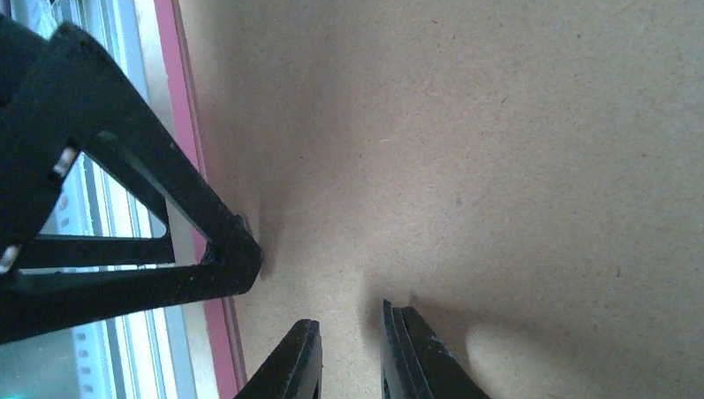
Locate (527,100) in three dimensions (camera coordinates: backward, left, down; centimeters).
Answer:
(-8.2, -3.8, -2.1)

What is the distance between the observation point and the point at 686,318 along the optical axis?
0.226 feet

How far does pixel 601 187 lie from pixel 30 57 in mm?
116

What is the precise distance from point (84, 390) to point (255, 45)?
0.847 ft

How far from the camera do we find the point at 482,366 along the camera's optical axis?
0.09 meters

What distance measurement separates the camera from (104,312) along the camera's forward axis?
87 mm

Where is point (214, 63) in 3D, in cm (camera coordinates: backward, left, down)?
(-14.8, 5.4, -5.3)

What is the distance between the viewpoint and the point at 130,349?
20.5 cm

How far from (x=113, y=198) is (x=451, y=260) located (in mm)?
198

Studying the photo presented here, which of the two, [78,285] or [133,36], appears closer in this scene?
[78,285]

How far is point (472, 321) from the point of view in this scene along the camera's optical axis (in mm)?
90

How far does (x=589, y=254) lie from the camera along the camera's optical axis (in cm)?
7.7

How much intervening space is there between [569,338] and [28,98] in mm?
115

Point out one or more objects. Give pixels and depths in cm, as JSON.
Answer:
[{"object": "board", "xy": [500, 166], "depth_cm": 8.6}]

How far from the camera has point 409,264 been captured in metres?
0.10

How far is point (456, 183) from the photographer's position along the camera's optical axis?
9.2 centimetres

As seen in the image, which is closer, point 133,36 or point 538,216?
point 538,216

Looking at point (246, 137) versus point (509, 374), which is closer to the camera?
point (509, 374)
